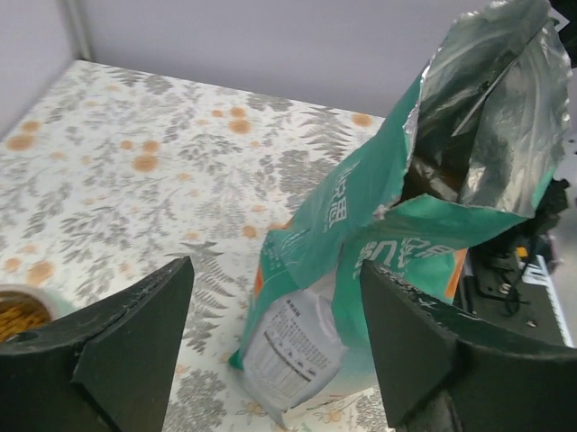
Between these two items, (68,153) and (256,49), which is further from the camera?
(256,49)

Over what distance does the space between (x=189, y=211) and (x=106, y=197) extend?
4.87 inches

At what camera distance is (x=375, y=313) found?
0.423ft

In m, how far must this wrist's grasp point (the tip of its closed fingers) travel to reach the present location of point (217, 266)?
0.380

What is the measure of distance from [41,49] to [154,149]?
285mm

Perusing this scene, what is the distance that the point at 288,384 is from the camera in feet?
1.097

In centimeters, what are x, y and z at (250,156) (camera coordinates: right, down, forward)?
(-6.5, -10.1, 65.7)

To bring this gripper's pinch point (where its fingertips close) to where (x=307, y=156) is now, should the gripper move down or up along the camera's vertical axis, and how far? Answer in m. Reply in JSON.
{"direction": "up", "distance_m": 0.124}

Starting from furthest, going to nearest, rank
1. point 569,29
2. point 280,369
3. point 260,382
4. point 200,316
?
point 200,316
point 260,382
point 280,369
point 569,29

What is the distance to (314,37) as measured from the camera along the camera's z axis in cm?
71.1

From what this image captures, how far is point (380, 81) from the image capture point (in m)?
0.760

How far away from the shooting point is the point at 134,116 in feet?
2.241

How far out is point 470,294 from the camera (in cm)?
53.7

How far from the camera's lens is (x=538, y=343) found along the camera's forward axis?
7.6cm

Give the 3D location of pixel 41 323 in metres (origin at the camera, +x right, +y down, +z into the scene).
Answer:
(-0.264, 0.115, 0.404)

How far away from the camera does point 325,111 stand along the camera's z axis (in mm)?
763

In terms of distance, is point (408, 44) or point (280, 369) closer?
point (280, 369)

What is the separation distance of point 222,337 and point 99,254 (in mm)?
200

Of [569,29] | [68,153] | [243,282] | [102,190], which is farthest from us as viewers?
[68,153]

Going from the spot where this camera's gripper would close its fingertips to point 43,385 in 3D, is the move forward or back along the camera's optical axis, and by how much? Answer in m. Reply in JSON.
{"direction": "back", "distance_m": 0.093}

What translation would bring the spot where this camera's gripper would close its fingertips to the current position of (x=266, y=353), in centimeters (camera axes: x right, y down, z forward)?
(-1.4, 9.9, 18.4)

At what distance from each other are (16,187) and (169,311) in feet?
1.857

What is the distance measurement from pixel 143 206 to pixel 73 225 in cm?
9.6

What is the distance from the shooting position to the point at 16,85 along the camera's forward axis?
2.052 feet

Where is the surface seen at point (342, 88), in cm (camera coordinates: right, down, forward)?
(10.7, -25.5, 78.0)

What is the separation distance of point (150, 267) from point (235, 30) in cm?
47.2

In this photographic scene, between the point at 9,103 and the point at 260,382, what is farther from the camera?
the point at 9,103
